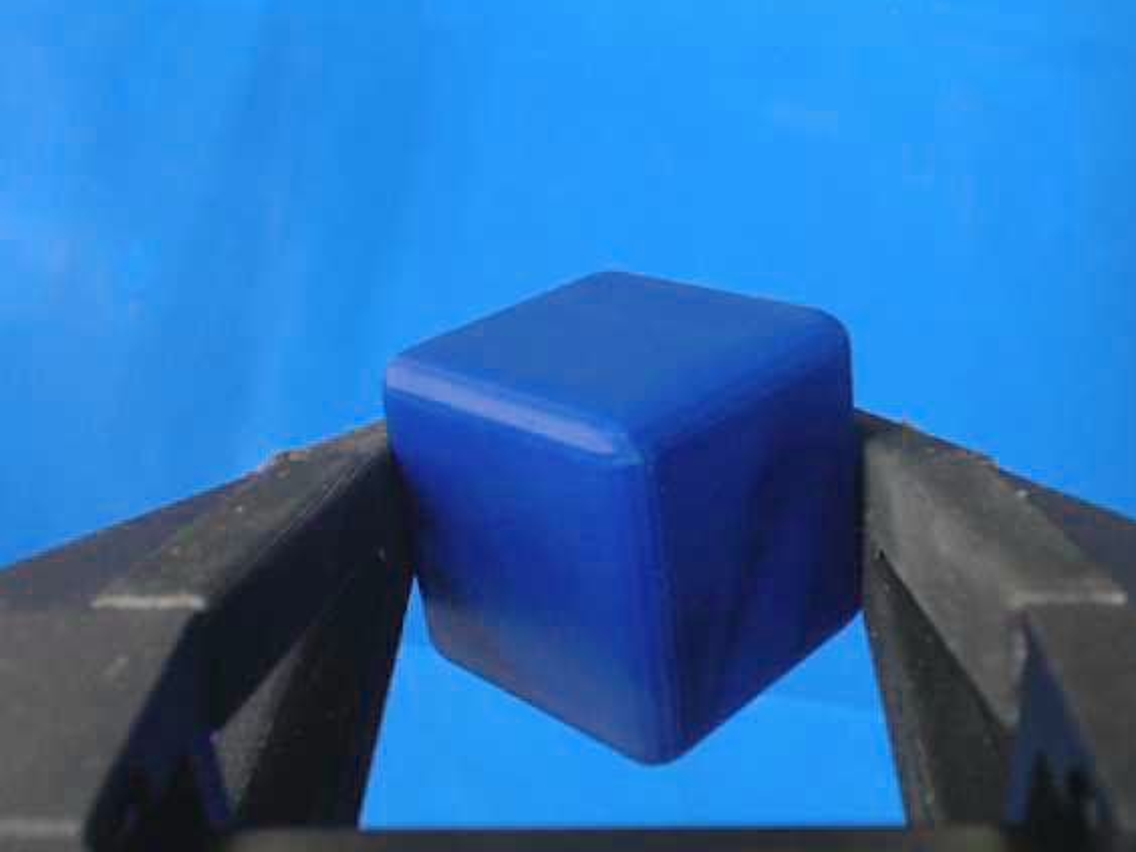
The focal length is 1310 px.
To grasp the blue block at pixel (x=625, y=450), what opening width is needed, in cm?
4.5 centimeters
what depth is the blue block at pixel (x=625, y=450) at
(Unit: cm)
11.2 centimeters
